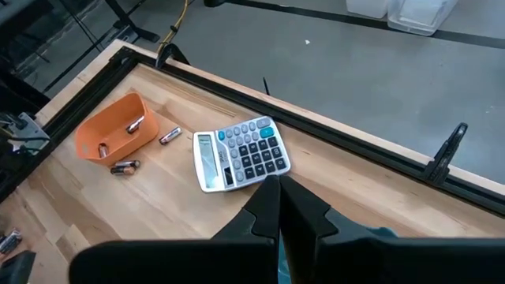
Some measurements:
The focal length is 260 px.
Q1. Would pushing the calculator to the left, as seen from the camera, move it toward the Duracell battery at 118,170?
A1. Yes

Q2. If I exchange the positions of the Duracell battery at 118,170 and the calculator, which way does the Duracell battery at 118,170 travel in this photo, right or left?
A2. Right

